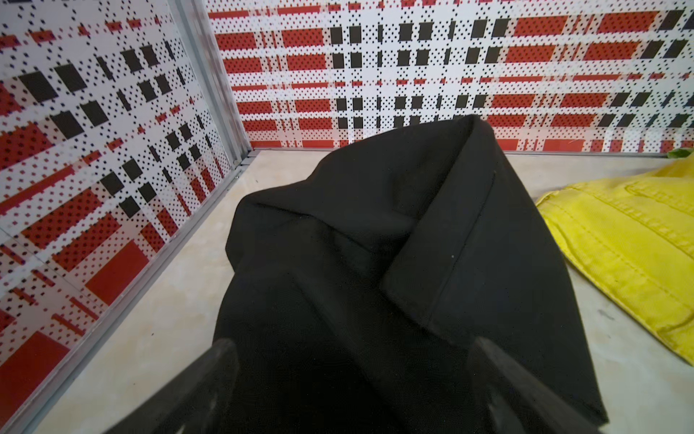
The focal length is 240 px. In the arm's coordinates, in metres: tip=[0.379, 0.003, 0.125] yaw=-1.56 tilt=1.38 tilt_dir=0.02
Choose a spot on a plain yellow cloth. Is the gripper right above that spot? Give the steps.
Plain yellow cloth: at (620, 223)
Where the gripper would land: (359, 427)
Error right in the picture ≈ 0.263 m
Error up in the picture ≈ 0.137 m
Picture right, in the arm's axes = (cos(yaw), sin(yaw)) = (cos(-1.56), sin(-1.56)) = (0.011, -1.000)
Picture up, in the arm's axes = (-sin(yaw), cos(yaw)) = (1.000, 0.011)
Move = error right × picture right + error up × picture up = 0.263 × (0.011, -1.000) + 0.137 × (1.000, 0.011) = (0.140, -0.261) m
Goal = tip + move = (0.379, 0.003) + (0.140, -0.261) = (0.519, -0.258) m
Length of the move = √(0.140² + (-0.261)²) = 0.296 m
Lined up (within 0.02 m)? 0.296 ≥ 0.02, so no
